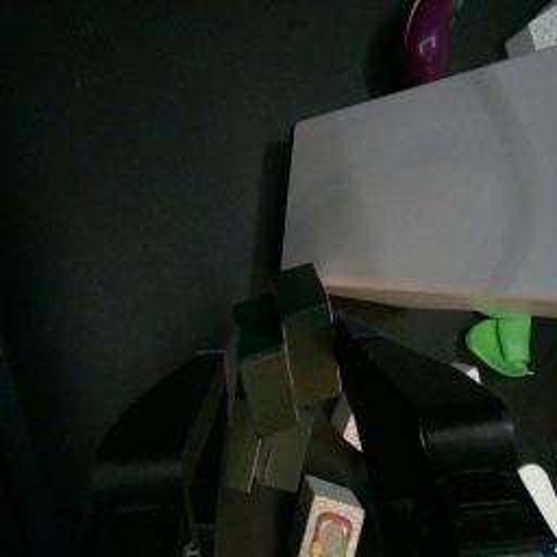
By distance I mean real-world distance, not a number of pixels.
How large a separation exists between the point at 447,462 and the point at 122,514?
0.068 m

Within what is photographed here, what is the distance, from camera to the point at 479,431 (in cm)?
7.3

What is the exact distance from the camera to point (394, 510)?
0.100 meters

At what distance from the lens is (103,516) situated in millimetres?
69

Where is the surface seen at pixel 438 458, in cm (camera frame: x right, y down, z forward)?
(3.4, 2.8, 7.2)

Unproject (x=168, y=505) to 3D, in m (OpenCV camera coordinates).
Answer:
(-0.023, 0.035, 0.069)

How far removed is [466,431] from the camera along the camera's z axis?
7.3 centimetres

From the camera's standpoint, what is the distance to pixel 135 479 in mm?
69

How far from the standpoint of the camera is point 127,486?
69 millimetres

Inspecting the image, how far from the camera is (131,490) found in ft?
0.226

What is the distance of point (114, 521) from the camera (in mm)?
68

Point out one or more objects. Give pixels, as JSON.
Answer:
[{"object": "white flat-topped box", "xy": [414, 199]}, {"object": "dark green block", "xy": [283, 373]}]
